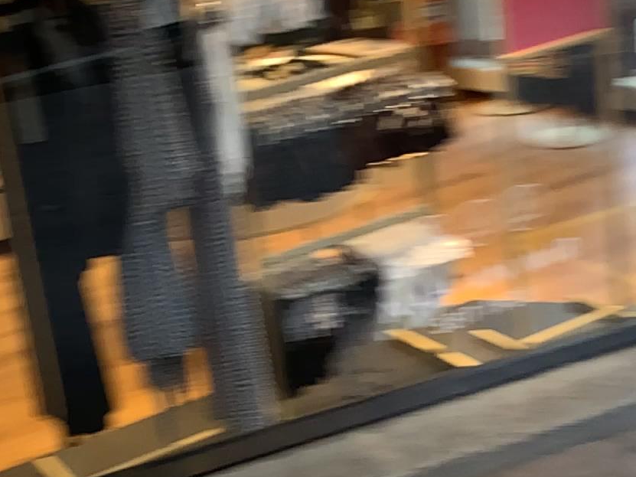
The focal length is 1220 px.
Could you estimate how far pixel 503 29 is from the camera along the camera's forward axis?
3.51 m

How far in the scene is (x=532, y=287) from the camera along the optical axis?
4.74 meters

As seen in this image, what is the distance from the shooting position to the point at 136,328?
10.2 ft

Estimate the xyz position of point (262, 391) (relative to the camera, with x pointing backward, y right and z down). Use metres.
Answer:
(-3.29, -0.15, 0.41)

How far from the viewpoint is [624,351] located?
3.44m

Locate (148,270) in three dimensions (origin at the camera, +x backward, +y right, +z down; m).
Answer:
(-3.07, -0.43, 0.08)

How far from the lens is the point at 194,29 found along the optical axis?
2.96 m

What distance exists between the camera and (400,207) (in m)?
3.37

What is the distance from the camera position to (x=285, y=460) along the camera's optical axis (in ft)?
9.49

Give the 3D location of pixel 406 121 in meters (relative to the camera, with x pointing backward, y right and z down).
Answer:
(-3.34, 0.24, -0.32)

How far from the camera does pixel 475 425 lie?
3.11 meters

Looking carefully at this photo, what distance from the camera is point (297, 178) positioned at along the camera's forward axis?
10.5 feet
